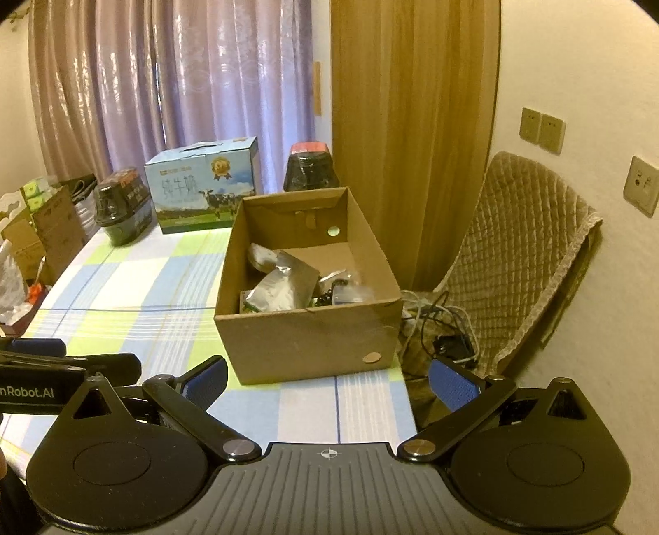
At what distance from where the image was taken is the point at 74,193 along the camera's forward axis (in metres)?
1.231

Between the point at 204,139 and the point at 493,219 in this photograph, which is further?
the point at 204,139

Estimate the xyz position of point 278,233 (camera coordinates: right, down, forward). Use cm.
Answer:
(-10.4, -10.7, 63.0)

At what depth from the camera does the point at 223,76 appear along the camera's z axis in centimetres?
125.5

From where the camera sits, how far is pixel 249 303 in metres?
0.400

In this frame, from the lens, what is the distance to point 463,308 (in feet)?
3.044

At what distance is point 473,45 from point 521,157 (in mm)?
365

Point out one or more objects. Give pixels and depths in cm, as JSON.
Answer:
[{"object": "pouches", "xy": [279, 288], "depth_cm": 42.5}]

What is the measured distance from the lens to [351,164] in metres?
0.839

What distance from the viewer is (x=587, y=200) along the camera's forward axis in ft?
1.552

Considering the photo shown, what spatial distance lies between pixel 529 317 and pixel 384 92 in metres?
0.683

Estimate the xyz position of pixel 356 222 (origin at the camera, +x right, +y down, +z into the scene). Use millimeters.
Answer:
(51, -114, 550)

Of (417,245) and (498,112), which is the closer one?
(498,112)

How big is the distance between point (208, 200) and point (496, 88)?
2.923 feet

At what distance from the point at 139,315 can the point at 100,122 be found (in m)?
1.548

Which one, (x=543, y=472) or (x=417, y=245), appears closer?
(x=543, y=472)

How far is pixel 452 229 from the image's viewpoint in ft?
3.324

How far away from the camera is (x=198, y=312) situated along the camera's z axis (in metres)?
0.514
